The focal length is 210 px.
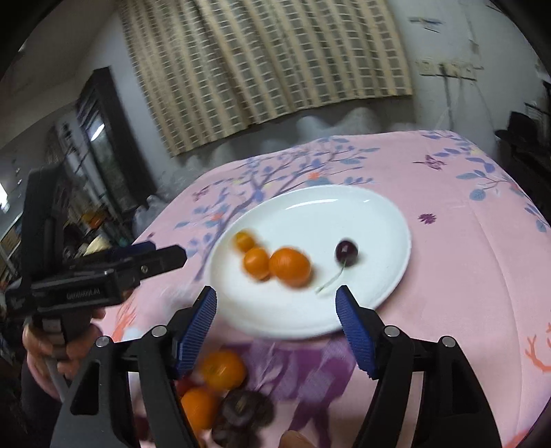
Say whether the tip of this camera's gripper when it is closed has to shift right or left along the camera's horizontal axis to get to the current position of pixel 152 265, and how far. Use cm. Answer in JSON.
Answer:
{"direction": "left", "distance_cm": 8.7}

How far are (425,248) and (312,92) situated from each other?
2.770ft

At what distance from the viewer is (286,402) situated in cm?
13.8

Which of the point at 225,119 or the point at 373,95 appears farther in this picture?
the point at 225,119

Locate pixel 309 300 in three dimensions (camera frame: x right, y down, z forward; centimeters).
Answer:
(3.4, 6.8, 21.2)

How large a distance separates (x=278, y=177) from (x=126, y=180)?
1446 millimetres

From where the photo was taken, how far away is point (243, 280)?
0.27 m

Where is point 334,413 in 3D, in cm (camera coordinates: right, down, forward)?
(4.5, 14.0, 11.8)

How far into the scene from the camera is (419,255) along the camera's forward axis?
20.1 cm

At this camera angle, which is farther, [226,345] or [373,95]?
[373,95]

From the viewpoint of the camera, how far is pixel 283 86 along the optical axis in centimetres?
80.2

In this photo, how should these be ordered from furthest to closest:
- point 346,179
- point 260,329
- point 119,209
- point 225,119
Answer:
point 119,209 > point 225,119 > point 346,179 > point 260,329

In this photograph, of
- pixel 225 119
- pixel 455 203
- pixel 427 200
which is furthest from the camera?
pixel 225 119

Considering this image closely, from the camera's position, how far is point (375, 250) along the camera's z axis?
0.755 feet

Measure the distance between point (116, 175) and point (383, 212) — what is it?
1836 millimetres

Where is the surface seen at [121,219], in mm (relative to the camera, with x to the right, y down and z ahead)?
(-1491, -152, 1640)

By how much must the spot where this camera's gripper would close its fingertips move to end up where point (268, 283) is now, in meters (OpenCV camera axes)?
(-0.011, 0.022, 0.121)

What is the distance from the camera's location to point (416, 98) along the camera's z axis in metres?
0.67

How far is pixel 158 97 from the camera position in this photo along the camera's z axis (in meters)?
0.97

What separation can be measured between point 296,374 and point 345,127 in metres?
1.03

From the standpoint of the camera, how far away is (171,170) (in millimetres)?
1403

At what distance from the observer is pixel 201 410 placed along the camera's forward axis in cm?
12.0

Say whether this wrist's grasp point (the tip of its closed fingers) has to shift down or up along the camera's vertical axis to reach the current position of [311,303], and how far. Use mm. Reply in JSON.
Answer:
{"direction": "down", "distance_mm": 34}

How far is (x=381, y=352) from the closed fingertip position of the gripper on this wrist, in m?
0.07

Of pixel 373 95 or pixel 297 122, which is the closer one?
pixel 373 95

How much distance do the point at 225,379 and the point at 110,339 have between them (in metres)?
0.12

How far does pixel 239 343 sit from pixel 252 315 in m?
0.03
